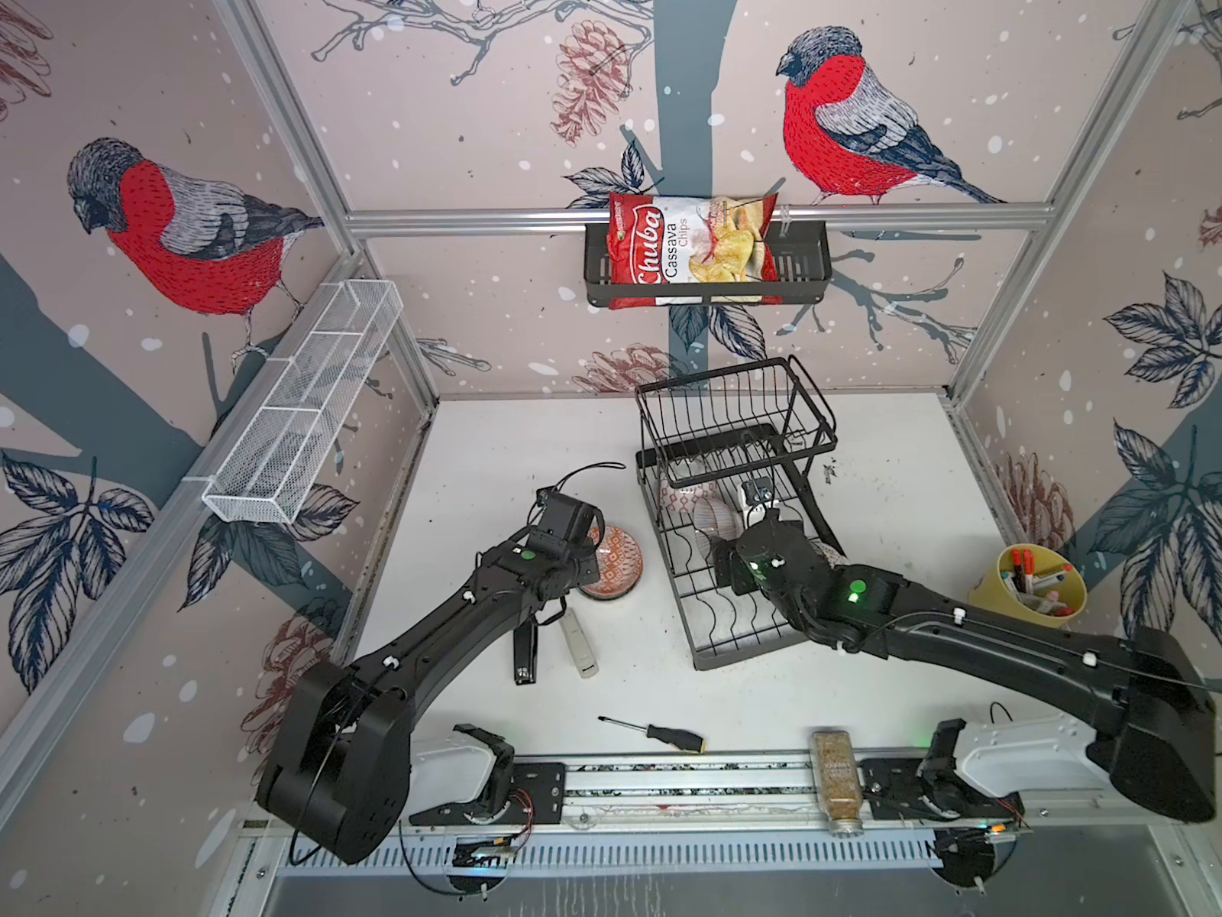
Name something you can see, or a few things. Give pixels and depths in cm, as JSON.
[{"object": "white rectangular block", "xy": [585, 658], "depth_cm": 83.1}, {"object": "black yellow screwdriver", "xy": [692, 743], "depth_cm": 77.4}, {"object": "aluminium base rail", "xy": [748, 815], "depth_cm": 73.6}, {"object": "grain filled jar", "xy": [835, 781], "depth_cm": 71.3}, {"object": "black stapler", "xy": [523, 633], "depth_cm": 84.5}]
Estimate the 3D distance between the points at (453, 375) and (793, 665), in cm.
91.5
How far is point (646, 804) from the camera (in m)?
0.743
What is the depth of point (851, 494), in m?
1.070
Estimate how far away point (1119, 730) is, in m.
0.417
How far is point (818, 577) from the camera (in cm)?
58.5
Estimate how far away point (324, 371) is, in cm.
84.2
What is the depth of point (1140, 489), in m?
0.789
